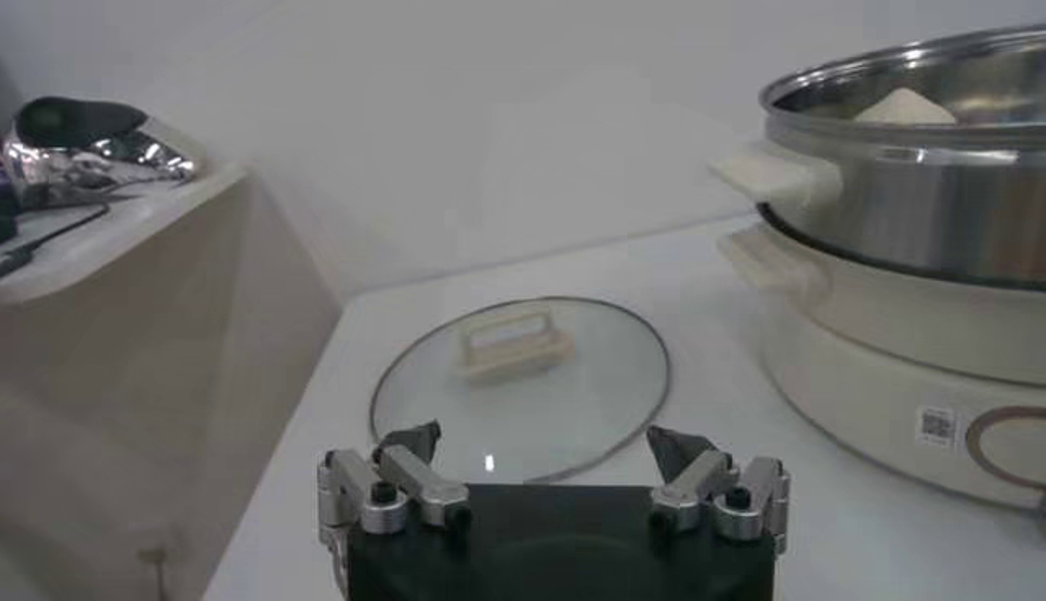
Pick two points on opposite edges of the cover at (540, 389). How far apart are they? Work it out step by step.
True size ≈ 27.9 cm
Opposite edges: (375, 389), (667, 389)
Size in the image = 667 - 375 = 292 px
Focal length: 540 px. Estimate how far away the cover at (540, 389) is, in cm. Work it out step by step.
Depth = focal length · true size / size in the image = 540 · 27.9 / 292 = 51.6 cm
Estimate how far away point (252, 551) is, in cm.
38.5
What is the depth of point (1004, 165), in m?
0.224
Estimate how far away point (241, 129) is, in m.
0.643
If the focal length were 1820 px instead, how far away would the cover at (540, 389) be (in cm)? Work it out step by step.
Depth = focal length · true size / size in the image = 1820 · 27.9 / 292 = 173.9 cm
